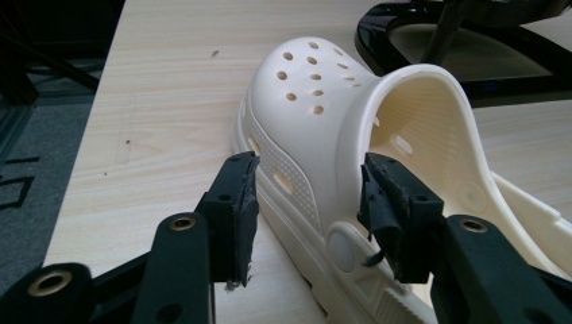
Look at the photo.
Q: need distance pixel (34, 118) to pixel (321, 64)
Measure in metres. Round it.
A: 1.41 m or so.
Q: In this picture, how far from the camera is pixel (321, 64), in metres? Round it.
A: It's about 0.19 m away.
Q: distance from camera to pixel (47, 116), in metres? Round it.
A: About 1.16 m.
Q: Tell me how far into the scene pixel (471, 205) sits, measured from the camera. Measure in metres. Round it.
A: Roughly 0.16 m from the viewpoint.
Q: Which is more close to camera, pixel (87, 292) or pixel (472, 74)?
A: Pixel (87, 292) is in front.
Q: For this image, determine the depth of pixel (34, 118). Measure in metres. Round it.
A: Depth: 1.15 m.
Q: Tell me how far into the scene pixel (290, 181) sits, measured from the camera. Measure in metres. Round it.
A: It's roughly 0.15 m from the lens.
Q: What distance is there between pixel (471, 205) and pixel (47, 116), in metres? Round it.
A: approx 1.47 m
